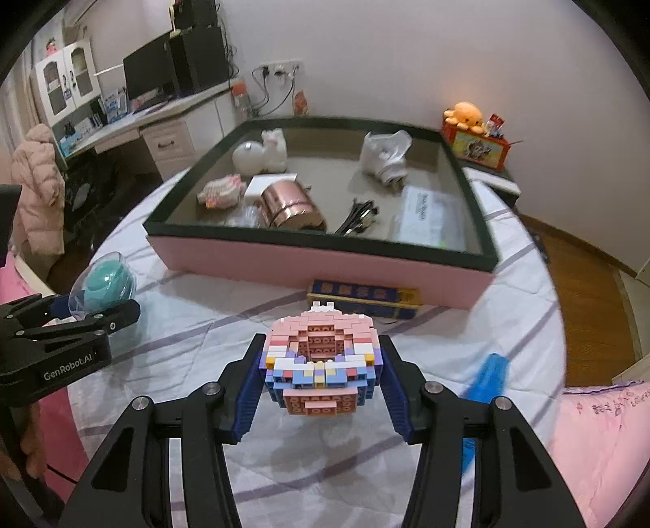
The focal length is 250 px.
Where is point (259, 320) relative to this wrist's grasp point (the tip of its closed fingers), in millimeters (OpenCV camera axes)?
(-47, -5, 53)

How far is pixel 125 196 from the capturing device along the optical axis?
1.718 metres

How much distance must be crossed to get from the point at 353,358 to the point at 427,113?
1.376m

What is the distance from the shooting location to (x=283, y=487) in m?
0.110

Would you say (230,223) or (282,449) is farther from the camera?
(230,223)

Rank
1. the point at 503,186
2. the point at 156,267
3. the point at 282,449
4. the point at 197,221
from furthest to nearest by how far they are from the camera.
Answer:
the point at 503,186
the point at 197,221
the point at 156,267
the point at 282,449

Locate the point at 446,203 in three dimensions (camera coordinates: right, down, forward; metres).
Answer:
(0.114, -0.068, 0.200)

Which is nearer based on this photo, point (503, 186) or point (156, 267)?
point (156, 267)

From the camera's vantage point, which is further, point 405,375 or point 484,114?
point 484,114

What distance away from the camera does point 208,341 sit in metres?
0.171

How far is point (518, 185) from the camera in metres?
1.098

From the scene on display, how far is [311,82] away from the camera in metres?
1.011

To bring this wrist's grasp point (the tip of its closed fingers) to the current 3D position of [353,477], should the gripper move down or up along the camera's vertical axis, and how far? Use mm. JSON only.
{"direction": "down", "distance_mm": 81}

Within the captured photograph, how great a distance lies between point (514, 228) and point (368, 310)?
0.727 feet

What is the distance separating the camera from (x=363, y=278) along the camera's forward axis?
0.563 feet

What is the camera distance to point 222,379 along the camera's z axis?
3.17 inches

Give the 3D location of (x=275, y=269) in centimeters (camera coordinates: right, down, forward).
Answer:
(-3.3, -0.7, 18.3)

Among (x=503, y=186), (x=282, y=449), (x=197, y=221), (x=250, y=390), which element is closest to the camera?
(x=250, y=390)

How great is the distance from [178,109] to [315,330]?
3.709 ft

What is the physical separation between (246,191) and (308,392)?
210 mm

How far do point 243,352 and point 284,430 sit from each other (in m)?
0.063

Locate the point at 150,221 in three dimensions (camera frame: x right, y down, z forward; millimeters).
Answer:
(-144, -48, 173)

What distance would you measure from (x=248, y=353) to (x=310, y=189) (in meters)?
0.219

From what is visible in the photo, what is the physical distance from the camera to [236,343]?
0.561 ft

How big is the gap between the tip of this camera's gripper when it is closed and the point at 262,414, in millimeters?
64

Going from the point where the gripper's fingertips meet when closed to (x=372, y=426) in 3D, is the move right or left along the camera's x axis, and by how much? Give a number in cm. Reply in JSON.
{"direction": "right", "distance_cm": 3.1}

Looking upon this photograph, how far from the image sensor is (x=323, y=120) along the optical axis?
29.1 cm
